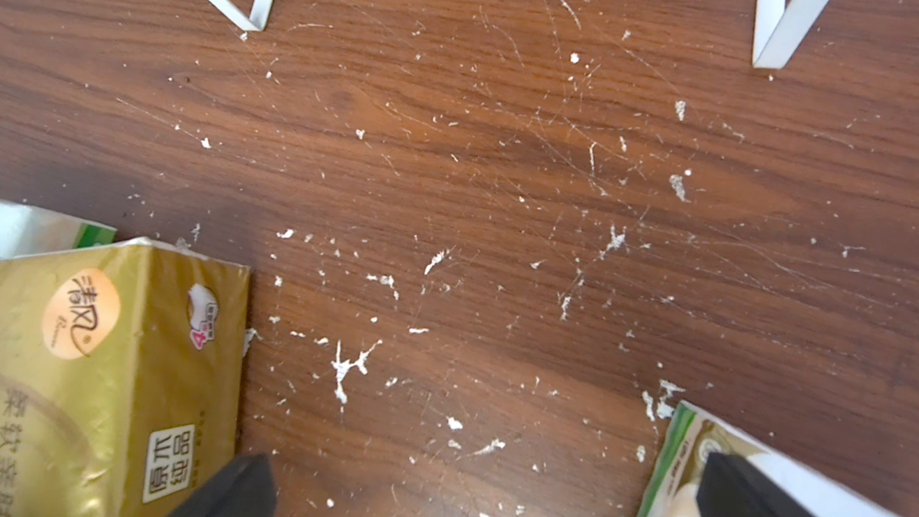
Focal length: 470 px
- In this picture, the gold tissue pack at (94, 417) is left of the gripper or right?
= left
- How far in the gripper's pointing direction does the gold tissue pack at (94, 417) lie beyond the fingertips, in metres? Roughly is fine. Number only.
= 0.06
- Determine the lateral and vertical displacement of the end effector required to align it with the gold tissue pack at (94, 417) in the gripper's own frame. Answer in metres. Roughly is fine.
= left 0.14 and down 0.05
